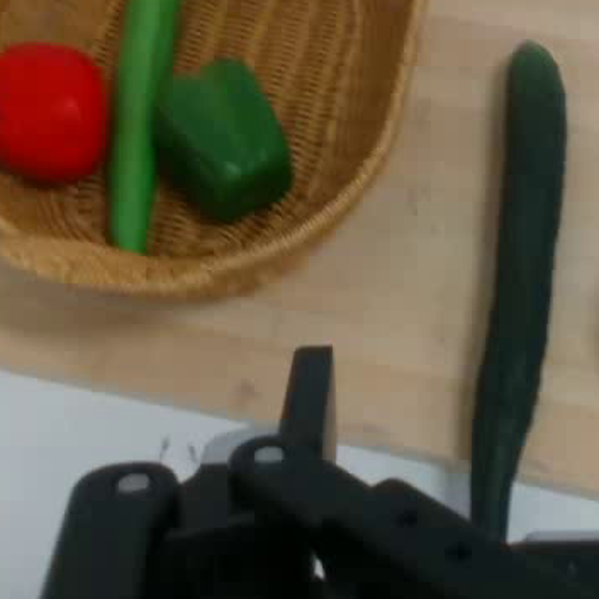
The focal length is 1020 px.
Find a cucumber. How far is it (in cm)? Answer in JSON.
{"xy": [535, 136], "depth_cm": 61.7}
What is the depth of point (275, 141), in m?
0.588
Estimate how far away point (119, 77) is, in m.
0.643
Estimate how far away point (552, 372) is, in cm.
58.4
